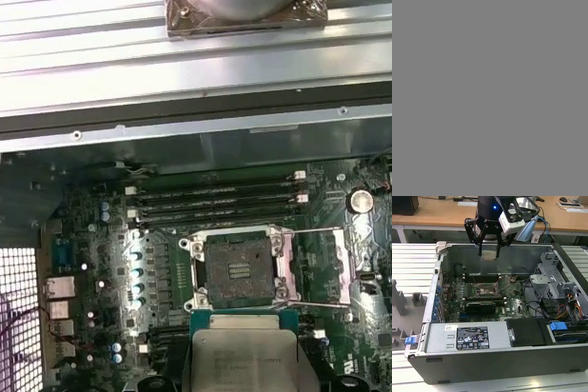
Operator: depth of the cpu at column 243, row 376
Robot: 0.149 m
Operator: depth of pixel column 37, row 204
Robot: 0.276 m
Operator: depth of pixel column 272, row 75
Robot: 0.377 m
Operator: depth of pixel column 234, row 287
Robot: 0.326 m
Operator: depth of pixel column 208, row 362
Robot: 0.151 m
Operator: depth of pixel column 225, row 357
Robot: 0.151 m
Operator: Which has the lower depth value, pixel column 253, row 367 or pixel column 82, row 243?
Robot: pixel column 253, row 367
Operator: Based on this photo, what's the distance between the cpu at column 243, row 376 and pixel column 82, row 243?
Robot: 0.234 m
